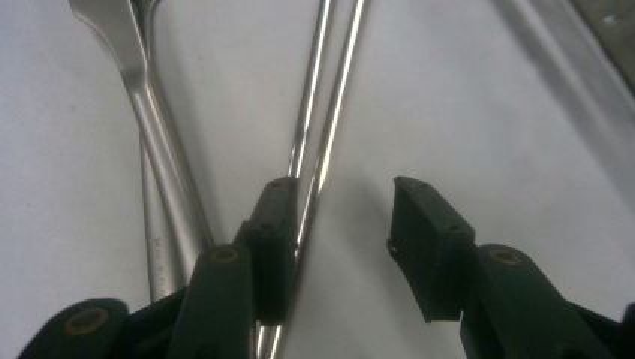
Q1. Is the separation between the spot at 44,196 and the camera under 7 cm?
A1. No.

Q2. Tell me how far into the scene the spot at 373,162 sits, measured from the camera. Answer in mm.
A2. It's about 126 mm away.

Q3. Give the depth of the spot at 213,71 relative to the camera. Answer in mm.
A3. It's roughly 129 mm from the lens.

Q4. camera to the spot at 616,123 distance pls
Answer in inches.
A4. The spot at 616,123 sits about 4.8 in away.

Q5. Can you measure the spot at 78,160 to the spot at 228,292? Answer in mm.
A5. Best guess: 115 mm.

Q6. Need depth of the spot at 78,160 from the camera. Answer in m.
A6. Close to 0.132 m.

